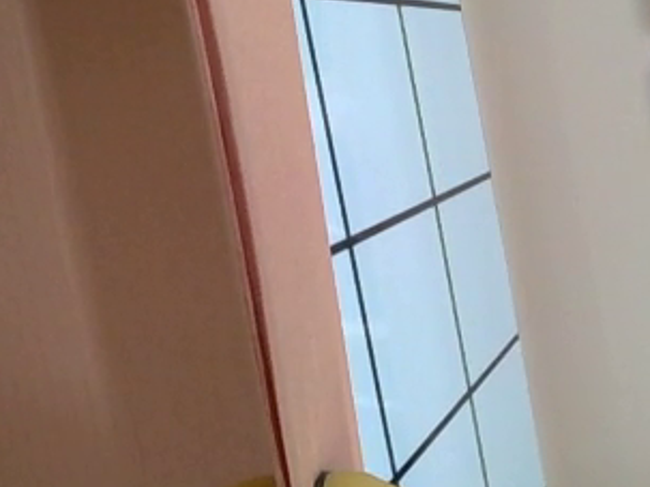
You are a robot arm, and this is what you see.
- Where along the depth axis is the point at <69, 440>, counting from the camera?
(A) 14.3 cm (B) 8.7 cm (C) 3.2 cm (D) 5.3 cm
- A
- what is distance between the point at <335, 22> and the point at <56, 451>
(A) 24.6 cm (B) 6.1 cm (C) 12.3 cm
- A
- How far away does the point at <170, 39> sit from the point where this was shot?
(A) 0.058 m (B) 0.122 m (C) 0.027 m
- B
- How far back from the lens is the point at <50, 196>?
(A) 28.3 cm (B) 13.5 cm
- B
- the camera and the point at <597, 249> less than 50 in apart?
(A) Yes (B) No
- A
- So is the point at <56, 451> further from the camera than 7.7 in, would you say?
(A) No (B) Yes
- A
